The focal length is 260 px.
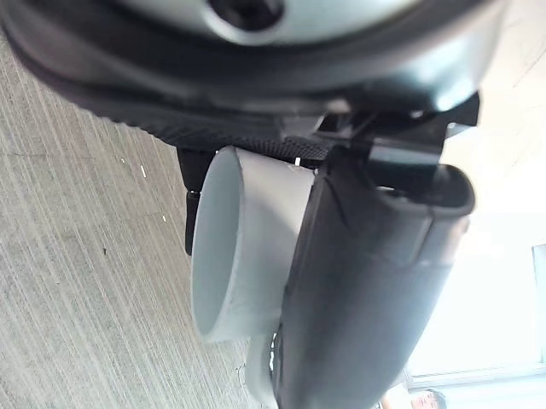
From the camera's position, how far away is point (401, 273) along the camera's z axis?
0.056 meters

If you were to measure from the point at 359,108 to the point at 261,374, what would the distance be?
0.291 ft

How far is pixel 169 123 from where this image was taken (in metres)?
0.061

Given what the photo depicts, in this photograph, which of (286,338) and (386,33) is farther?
(286,338)

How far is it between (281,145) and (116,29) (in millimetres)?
73

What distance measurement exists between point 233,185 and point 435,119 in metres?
0.085

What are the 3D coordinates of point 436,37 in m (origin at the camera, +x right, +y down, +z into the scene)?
(0.026, -0.031, 0.045)

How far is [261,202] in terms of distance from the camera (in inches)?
3.56

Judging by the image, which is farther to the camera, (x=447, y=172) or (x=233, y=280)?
(x=233, y=280)

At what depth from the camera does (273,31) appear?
1.67 inches

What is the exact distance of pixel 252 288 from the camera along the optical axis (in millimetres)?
86

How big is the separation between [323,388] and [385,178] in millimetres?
58

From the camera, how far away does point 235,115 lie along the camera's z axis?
5.4 centimetres

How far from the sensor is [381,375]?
0.068 m

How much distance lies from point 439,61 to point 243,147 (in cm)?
8.0

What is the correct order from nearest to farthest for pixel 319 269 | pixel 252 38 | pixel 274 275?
pixel 252 38, pixel 319 269, pixel 274 275

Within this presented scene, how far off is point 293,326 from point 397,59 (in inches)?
2.70

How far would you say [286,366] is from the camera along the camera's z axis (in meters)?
0.077

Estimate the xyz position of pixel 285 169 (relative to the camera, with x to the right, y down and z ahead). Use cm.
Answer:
(0.0, -1.9, 10.8)

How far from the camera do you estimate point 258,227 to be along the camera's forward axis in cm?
8.7

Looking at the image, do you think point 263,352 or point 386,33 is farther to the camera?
point 263,352

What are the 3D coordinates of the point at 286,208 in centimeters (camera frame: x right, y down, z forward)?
(0.1, -0.2, 9.4)

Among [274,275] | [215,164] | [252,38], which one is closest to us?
[252,38]
